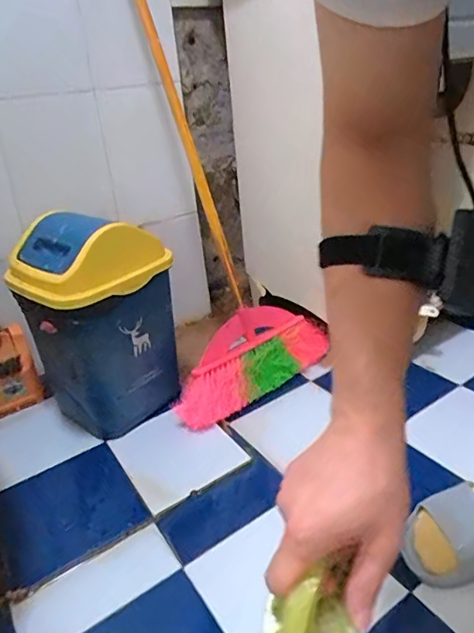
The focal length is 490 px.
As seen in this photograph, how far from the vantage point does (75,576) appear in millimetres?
672

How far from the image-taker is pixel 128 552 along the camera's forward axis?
69.8cm

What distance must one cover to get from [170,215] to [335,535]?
958 millimetres

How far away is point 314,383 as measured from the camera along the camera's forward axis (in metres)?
1.03

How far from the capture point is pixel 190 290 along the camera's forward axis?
126.6 cm

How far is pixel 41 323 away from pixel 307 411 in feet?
1.79

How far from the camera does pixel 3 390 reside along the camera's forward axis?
37.46 inches

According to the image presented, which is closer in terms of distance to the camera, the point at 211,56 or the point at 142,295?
the point at 142,295

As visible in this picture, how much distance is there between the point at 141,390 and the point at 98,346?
0.15m

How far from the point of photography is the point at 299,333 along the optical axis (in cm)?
104.6

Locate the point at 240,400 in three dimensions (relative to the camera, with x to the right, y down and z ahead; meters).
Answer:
(0.007, 0.157, 0.936)

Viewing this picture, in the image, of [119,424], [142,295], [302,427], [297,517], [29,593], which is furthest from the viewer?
[302,427]

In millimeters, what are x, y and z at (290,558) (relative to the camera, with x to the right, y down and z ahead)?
(34, 152, 322)

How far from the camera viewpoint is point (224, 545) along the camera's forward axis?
704mm

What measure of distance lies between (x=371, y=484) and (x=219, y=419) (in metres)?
0.61

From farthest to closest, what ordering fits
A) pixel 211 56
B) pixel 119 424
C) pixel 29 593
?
pixel 211 56 → pixel 119 424 → pixel 29 593

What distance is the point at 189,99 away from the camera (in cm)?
111.1

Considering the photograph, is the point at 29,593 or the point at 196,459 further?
the point at 196,459

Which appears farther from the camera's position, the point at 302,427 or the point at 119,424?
the point at 302,427

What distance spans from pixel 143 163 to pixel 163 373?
514mm

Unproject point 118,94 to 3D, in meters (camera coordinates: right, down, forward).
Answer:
(-0.252, -0.472, 1.012)

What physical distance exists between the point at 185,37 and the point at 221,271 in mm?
581

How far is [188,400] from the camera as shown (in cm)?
89.7
